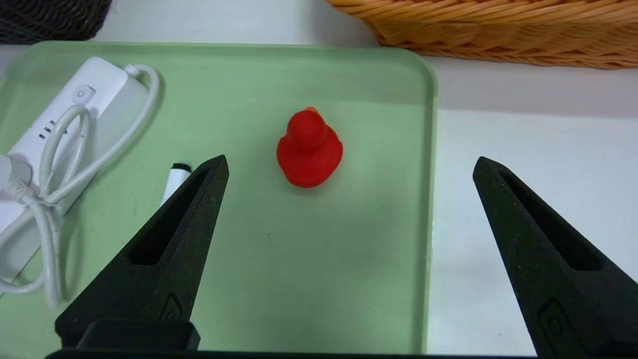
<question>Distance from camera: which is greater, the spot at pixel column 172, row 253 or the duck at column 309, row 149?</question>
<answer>duck at column 309, row 149</answer>
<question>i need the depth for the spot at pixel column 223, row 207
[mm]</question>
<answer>242</answer>
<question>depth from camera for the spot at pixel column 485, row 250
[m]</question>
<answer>0.21</answer>
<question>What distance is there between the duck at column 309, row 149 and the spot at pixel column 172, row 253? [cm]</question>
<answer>14</answer>
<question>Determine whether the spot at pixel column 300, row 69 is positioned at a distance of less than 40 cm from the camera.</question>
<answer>Yes.</answer>
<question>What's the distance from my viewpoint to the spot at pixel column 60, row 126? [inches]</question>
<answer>9</answer>
